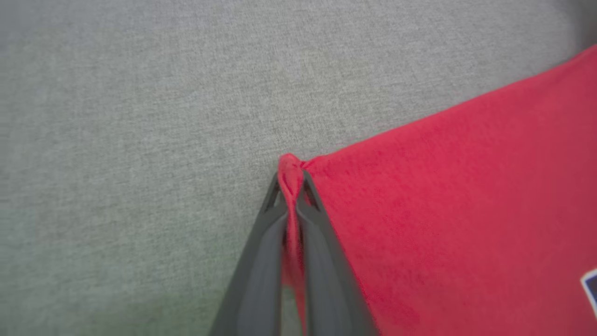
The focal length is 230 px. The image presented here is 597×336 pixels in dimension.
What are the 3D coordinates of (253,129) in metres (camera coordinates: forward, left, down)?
(0.121, 0.024, -0.016)

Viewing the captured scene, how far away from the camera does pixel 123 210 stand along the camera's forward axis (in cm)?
10.4

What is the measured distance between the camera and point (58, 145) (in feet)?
0.372

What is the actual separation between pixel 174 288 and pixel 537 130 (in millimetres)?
206

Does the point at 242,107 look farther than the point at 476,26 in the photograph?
No

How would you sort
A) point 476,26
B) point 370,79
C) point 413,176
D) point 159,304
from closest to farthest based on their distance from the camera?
point 159,304 → point 413,176 → point 370,79 → point 476,26

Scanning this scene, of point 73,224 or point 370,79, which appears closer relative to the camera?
point 73,224

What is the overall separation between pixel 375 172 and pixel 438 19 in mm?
129

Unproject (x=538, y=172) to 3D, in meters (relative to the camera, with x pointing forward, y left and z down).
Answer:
(0.117, -0.130, 0.007)

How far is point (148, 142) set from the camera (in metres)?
0.116

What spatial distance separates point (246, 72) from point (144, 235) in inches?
3.92

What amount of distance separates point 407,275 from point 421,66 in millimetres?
120

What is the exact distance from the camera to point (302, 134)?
0.399 ft

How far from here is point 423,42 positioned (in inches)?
5.84

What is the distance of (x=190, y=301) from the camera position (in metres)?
0.094

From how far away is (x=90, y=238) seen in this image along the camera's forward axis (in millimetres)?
100

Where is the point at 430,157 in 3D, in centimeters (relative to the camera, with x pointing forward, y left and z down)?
(11.8, -6.9, -0.2)

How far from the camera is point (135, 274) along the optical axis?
96 mm

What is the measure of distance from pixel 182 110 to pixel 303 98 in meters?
0.066

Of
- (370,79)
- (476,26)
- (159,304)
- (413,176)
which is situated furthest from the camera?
(476,26)

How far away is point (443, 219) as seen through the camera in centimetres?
10.8

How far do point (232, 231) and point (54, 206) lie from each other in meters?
0.087
